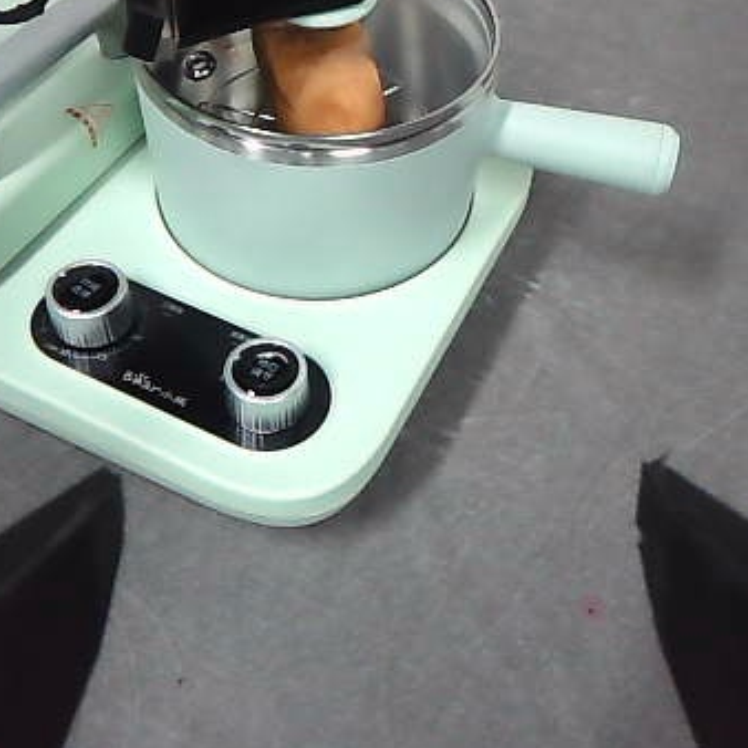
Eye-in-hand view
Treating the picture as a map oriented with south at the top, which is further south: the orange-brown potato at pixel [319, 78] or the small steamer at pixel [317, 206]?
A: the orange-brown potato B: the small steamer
A: the orange-brown potato
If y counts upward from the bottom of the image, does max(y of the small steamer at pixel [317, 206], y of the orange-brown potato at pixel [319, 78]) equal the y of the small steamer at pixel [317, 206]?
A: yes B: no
B: no
